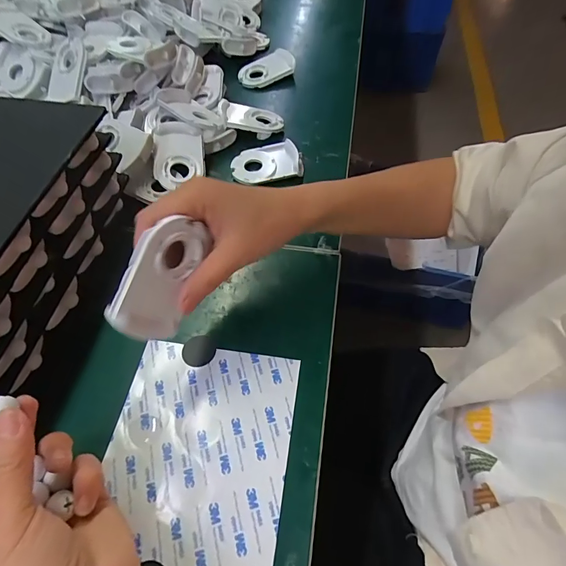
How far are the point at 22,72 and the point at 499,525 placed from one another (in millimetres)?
698

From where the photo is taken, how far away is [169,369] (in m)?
0.324

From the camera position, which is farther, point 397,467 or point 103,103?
point 103,103

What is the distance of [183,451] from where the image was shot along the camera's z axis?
0.946 feet

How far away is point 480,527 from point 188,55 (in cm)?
58.8

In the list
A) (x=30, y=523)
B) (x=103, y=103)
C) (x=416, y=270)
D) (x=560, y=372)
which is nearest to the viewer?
(x=30, y=523)

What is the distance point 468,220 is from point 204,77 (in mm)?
419

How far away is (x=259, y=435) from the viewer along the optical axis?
292 millimetres

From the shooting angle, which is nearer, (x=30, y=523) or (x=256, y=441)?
(x=30, y=523)

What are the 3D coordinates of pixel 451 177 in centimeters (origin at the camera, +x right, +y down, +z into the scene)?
(16.3, -10.2, 36.8)

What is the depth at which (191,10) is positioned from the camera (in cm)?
67.7

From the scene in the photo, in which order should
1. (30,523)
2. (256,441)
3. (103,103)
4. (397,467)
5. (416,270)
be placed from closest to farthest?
(30,523) → (256,441) → (397,467) → (103,103) → (416,270)

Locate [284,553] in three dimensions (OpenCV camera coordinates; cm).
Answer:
(0.1, 18.0, 25.1)

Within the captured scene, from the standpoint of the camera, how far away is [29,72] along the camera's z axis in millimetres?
505

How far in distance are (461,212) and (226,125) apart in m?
0.300

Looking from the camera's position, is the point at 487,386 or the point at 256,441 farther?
the point at 256,441

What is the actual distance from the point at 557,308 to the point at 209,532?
0.270 m

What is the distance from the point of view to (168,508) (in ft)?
0.880

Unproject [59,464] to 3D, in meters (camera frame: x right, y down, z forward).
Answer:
(-0.128, 0.103, 0.216)

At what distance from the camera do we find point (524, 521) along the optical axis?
0.213m

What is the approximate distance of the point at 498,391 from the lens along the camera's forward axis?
0.255m

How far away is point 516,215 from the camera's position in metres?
0.261

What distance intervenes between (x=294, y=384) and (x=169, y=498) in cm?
12.3
